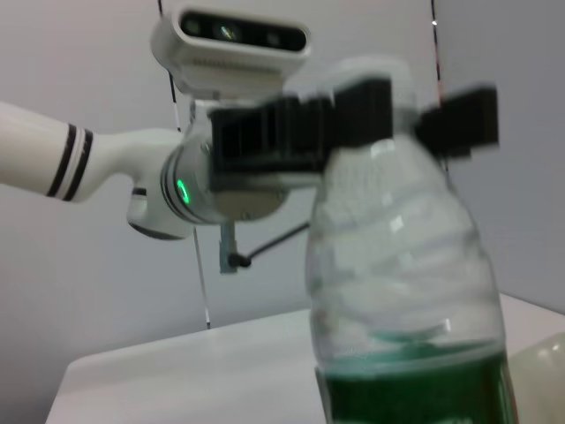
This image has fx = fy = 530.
(1) What is the true 3D distance from point (199, 233) to point (503, 185)?
Solution: About 0.439 meters.
(2) Tell me how far into the scene point (117, 202) sits, measured from the camera.
Solution: About 0.766 meters.
(3) how far away is point (209, 358) from the camera in this shot
Solution: About 0.669 meters.
(4) Looking at this photo, what's the depth of point (125, 306)?
Solution: About 0.780 meters.
(5) Check whether point (504, 22) lies at a greater depth than point (199, 233). Write 1 for yes and 0 for no.
Solution: 0
(6) how far away is point (504, 22) from point (117, 202)
Solution: About 0.572 meters.
(7) Estimate how far from the lens point (77, 100) is.
Solution: About 0.743 meters.
(8) what depth is point (503, 185) at
Solution: About 0.740 meters.
